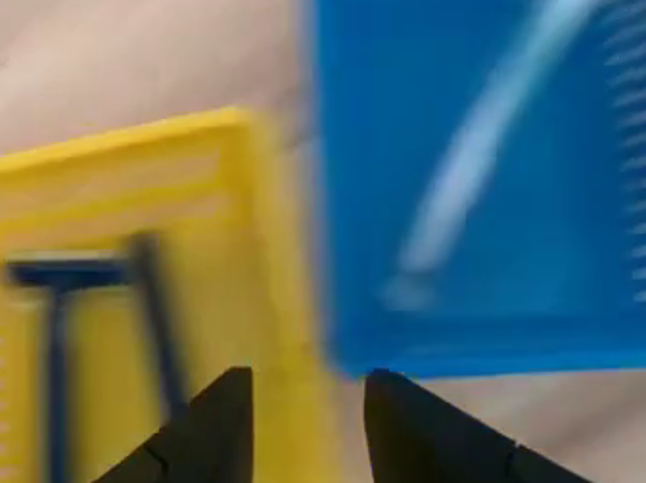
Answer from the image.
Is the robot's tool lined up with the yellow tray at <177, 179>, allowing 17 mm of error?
no

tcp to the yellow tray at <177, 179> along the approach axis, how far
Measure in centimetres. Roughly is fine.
8 cm

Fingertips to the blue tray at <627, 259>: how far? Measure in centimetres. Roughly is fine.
14 cm

